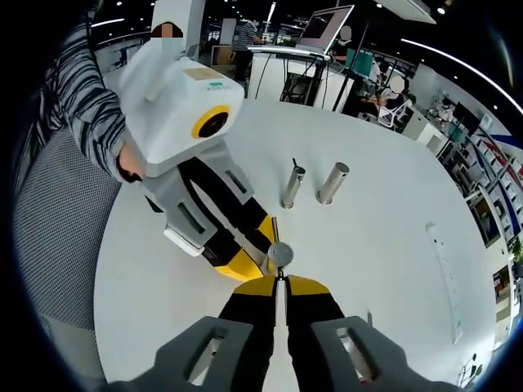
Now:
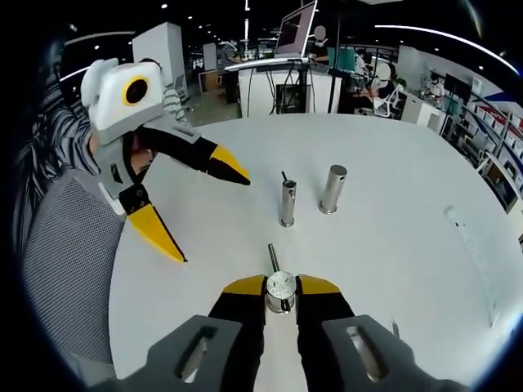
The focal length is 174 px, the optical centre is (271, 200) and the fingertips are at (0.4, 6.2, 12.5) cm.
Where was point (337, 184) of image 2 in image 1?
[338, 179]
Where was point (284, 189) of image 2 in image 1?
[293, 174]
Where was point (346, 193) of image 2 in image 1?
[342, 189]
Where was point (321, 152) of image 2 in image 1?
[327, 147]
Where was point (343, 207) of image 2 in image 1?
[338, 201]
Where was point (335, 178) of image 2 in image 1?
[338, 174]
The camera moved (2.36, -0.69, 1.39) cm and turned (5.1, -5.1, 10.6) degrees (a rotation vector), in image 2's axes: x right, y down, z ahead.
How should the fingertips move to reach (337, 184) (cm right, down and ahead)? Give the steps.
In image 1: (338, 179)
Lens distortion: too large to triangulate
Depth by eye ≈ 18.4 cm
Right of the camera ≈ 7.3 cm
Down from the camera ≈ -1.7 cm
From the fingertips = (right, down, depth) - fingertips = (7.3, -1.7, 18.4) - (0.4, 6.2, 12.5) = (6.9, -7.9, 5.9) cm
Between the fingers? no
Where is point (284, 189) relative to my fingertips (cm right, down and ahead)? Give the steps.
In image 1: (293, 174)
Lens distortion: small
With the camera's turn undone = (293, 174) rotated by (-5.1, 5.1, -10.6) degrees = (305, 184)
Disparity in x = 305 - 284 = 21 px
Pixels from centre = 305 - 271 = 34 px
Depth = (focal length · move right - pixels from centre · move ahead) / disparity = (174 · 2.36 - 34 · 1.39) / 21 = (410.64 - 47.26) / 21 = 363.38 / 21 = 17.3 cm
Right of the camera = (x - centre x) · depth / focal length = (284 - 271) · 17.3 / 174 = 1.3 cm
Down from the camera = (y - centre y) · depth / focal length = (189 - 200) · 17.3 / 174 = -1.1 cm
From the fingertips = (right, down, depth) - fingertips = (1.3, -1.1, 17.3) - (0.4, 6.2, 12.5) = (0.9, -7.3, 4.8) cm
Between the fingers? no
